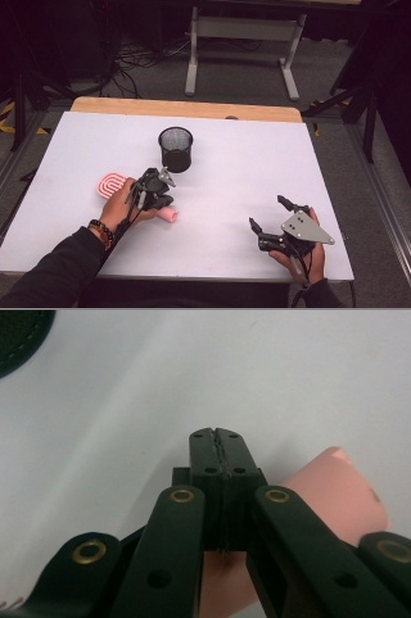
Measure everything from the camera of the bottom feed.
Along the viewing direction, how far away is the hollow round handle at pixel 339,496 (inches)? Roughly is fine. 4 in, roughly.
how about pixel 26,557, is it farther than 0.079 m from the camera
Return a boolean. true
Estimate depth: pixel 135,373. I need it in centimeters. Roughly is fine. About 13 cm.
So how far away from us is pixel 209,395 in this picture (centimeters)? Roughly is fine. Maybe 13 cm.
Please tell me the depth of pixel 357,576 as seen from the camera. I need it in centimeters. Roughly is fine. Roughly 5 cm from the viewpoint.
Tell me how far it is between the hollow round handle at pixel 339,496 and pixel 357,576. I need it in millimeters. I get 42 mm.
